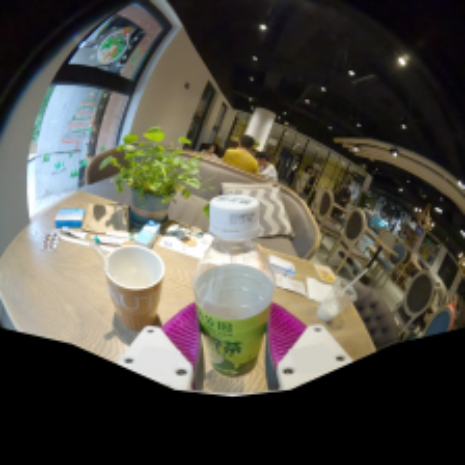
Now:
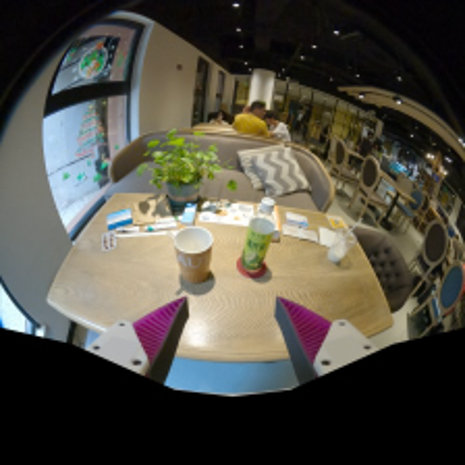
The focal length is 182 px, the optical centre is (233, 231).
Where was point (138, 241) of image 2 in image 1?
[79, 251]
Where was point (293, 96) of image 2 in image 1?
[287, 143]
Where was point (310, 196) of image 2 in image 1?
[291, 242]
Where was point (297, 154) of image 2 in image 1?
[285, 197]
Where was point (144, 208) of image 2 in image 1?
[98, 213]
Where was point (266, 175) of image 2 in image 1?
hidden
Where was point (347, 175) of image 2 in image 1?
[329, 227]
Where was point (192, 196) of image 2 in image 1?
[157, 212]
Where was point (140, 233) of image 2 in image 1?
[84, 241]
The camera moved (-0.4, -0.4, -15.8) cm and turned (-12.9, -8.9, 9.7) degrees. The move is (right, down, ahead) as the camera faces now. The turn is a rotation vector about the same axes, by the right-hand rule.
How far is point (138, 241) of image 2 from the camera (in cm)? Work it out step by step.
Match in image 1: (79, 251)
Lens distortion: too large to triangulate
Depth by eye ~ 53.8 cm
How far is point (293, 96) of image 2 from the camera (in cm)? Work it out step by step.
Match in image 1: (287, 143)
Lens distortion: too large to triangulate
Depth by eye ~ 448.1 cm
